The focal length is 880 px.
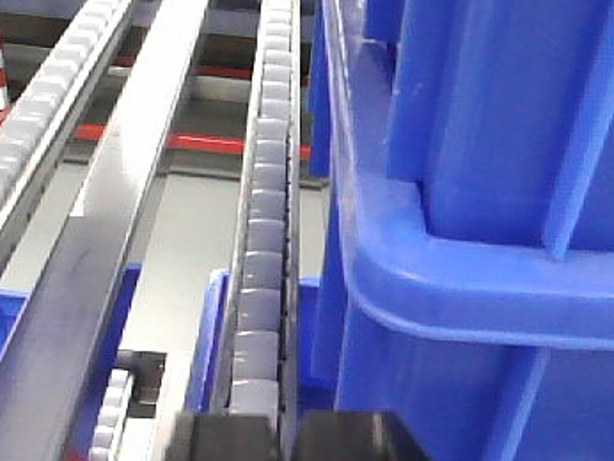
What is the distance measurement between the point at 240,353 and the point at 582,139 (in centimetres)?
28.9

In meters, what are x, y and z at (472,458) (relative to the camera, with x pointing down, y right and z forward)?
(0.062, 0.045, 0.242)

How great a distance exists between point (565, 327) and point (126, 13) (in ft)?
2.520

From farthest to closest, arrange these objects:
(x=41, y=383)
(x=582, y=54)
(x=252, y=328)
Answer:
(x=252, y=328) → (x=41, y=383) → (x=582, y=54)

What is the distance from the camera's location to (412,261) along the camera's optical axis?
196 mm

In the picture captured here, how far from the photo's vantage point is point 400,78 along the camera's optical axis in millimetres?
221

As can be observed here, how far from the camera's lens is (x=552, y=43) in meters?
0.193

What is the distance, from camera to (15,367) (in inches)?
13.66

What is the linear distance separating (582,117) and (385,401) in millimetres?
91

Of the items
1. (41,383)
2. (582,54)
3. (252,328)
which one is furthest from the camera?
(252,328)

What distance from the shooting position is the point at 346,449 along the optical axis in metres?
0.099

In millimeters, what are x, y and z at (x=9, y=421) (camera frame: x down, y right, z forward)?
(70, -108, 318)

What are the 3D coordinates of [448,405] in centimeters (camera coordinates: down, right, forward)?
(4.6, 3.7, 23.1)

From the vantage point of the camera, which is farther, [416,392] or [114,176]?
[114,176]

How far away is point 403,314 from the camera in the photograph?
0.194 metres

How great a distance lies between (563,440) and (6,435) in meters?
0.191

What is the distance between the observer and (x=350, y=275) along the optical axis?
20.3 centimetres

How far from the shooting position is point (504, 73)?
0.644 feet

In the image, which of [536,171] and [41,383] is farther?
[41,383]

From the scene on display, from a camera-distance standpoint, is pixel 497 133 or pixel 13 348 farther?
pixel 13 348

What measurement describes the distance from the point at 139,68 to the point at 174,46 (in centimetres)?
4.6

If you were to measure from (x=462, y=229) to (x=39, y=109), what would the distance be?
520 mm

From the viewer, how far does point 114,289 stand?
1.326 ft
